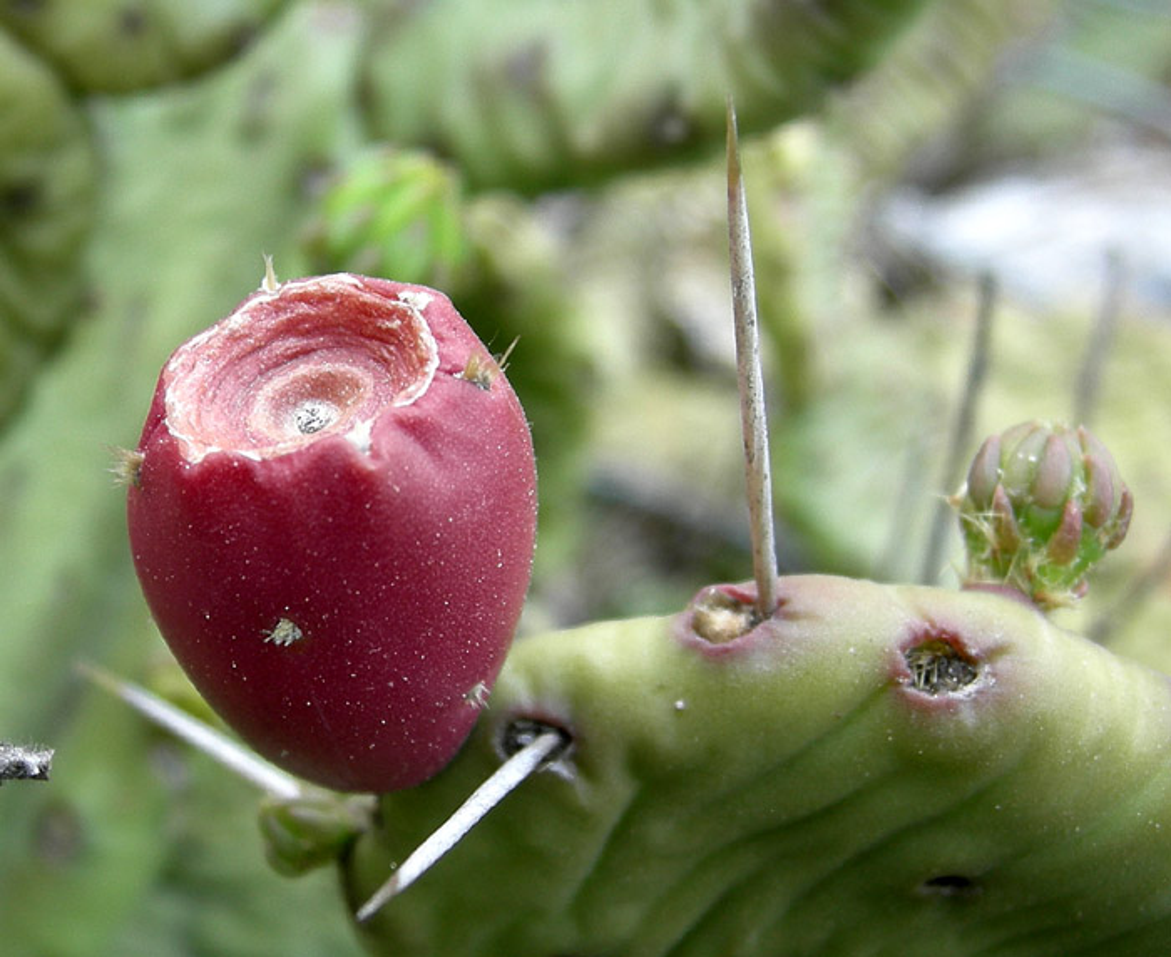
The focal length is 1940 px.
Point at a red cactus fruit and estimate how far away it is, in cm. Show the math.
Pixel: (338, 526)
Edge pixels: (318, 280), (358, 787)
Span in the image = √((358 − 318)² + (787 − 280)²) = 509 px
True span ≈ 3.6 cm
Depth = focal length × true span ÷ span in the image = 1940 × 3.6 ÷ 509 = 13.7 cm
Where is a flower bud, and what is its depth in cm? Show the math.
Pixel: (1043, 511)
Edge pixels: (1016, 588), (1071, 429)
Span in the image = √((1071 − 1016)² + (588 − 429)²) = 168 px
True span ≈ 1.3 cm
Depth = focal length × true span ÷ span in the image = 1940 × 1.3 ÷ 168 = 15.0 cm
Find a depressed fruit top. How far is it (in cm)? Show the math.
Pixel: (298, 370)
Edge pixels: (168, 410), (429, 330)
Span in the image = √((429 − 168)² + (410 − 330)²) = 273 px
True span ≈ 1.9 cm
Depth = focal length × true span ÷ span in the image = 1940 × 1.9 ÷ 273 = 13.5 cm
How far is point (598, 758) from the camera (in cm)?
15.3
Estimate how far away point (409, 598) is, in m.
0.138
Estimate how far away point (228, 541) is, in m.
0.133
